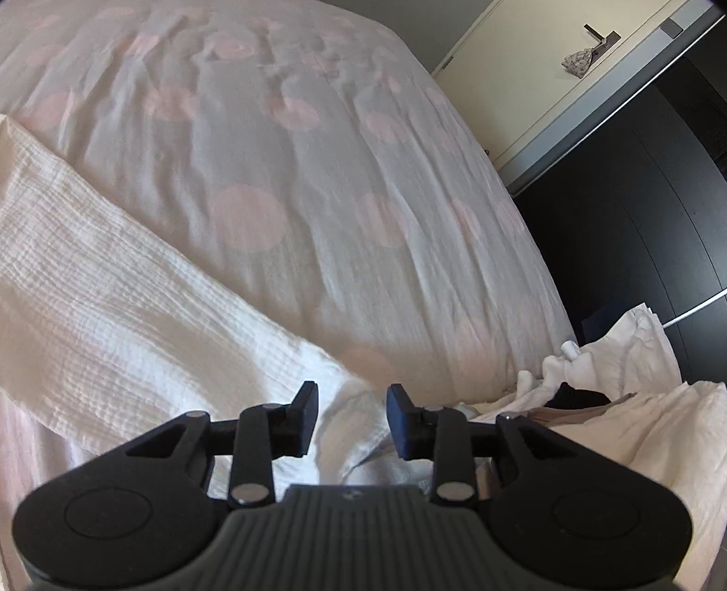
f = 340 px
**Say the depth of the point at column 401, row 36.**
Roughly 1532 millimeters from the viewpoint.

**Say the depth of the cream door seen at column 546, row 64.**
Roughly 1239 millimeters from the viewpoint.

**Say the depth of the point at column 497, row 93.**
Roughly 1519 millimeters from the viewpoint.

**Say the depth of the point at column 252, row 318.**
Roughly 248 millimeters from the viewpoint.

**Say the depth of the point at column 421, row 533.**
Roughly 44 millimeters from the viewpoint.

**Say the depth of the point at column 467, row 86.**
Roughly 1663 millimeters from the viewpoint.

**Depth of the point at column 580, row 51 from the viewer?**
Roughly 1065 millimeters from the viewpoint.

